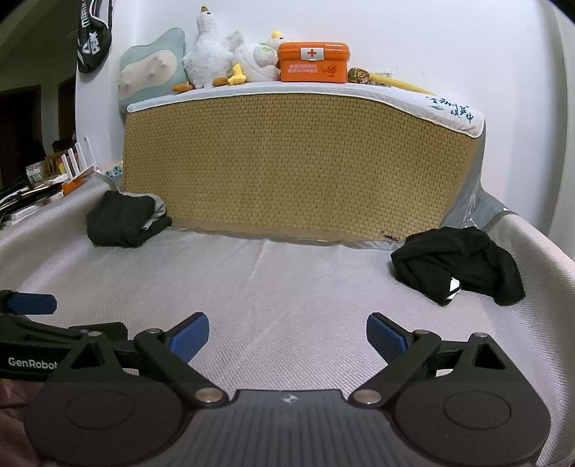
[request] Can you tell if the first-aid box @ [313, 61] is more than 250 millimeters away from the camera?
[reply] Yep
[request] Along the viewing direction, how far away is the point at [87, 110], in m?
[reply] The depth is 0.714 meters.
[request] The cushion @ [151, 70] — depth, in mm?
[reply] Around 638 millimeters.
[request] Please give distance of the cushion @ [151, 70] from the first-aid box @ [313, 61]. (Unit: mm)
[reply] About 531 millimeters, straight-line.
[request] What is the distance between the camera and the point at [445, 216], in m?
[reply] Looks like 0.644 meters.
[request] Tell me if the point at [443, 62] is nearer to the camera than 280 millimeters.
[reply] Nope
